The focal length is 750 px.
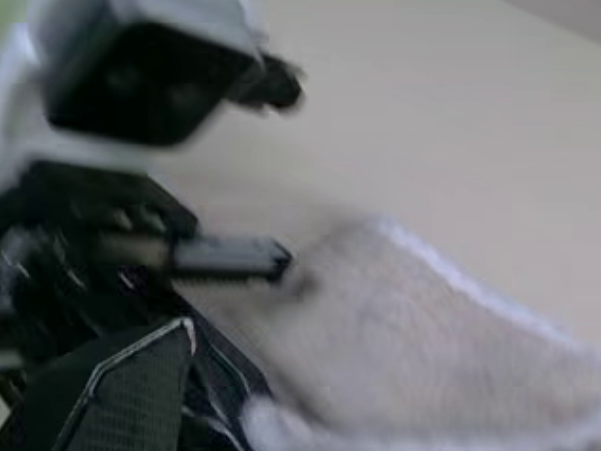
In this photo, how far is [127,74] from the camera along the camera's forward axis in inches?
6.71

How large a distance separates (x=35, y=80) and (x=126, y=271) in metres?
0.046

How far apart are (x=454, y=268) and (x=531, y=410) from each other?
88mm

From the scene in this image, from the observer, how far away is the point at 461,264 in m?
0.332

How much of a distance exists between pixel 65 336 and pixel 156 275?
25mm

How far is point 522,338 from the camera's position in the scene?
289 mm

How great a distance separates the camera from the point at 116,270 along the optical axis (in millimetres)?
180

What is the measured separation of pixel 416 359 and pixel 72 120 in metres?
0.156

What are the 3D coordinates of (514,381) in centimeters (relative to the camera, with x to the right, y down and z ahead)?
(7.9, 5.7, 26.8)

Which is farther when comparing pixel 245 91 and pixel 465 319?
pixel 465 319

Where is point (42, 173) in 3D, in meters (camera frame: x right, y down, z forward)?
(-0.059, -0.012, 0.183)

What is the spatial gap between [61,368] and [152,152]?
123 millimetres

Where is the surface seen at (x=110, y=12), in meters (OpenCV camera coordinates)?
(-0.036, -0.041, 0.155)

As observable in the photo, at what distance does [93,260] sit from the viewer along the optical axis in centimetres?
17.6

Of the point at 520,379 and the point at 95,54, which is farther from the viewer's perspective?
the point at 520,379

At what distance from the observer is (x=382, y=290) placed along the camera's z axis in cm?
31.5

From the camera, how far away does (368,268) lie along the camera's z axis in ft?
1.077

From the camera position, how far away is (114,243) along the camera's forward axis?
0.587ft

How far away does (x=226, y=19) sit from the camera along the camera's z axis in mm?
170

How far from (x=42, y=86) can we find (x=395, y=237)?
0.203m
